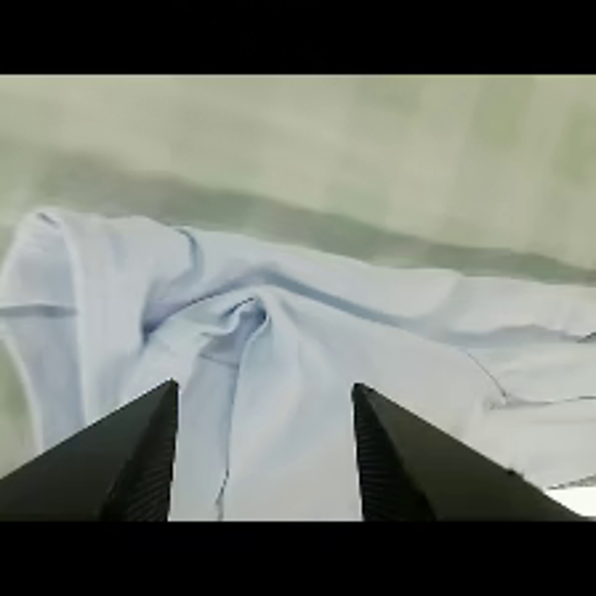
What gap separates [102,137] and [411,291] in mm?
179

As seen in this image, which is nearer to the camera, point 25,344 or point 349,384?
point 25,344

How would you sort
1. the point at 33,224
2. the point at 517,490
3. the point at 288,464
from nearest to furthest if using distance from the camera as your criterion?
the point at 517,490 → the point at 33,224 → the point at 288,464

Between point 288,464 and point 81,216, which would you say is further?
point 288,464

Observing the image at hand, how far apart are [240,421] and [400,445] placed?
21.7 centimetres

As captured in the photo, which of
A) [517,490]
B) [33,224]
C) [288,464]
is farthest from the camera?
[288,464]

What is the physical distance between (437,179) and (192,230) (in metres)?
0.14

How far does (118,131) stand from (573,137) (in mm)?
265

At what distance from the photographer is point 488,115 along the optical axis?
32.0cm

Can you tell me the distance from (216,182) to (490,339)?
0.698 ft

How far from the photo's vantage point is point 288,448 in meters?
0.33

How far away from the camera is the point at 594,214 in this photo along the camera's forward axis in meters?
0.40

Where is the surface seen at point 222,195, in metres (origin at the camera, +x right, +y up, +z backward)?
(-0.022, 0.045, -0.257)

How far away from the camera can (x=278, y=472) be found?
0.33 metres

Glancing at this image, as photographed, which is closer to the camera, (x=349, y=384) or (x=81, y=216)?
(x=81, y=216)

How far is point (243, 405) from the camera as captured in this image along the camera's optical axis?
30.2cm

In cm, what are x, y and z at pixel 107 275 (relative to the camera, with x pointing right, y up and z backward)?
(-6.2, 1.2, -23.4)

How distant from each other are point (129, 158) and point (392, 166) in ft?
0.42

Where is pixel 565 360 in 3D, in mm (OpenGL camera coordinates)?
(197, -36, -437)

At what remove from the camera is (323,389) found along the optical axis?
1.064 ft

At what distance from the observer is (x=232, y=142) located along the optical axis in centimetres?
25.1

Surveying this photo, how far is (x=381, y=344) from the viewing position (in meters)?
0.34

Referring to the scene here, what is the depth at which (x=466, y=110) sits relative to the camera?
12.26 inches
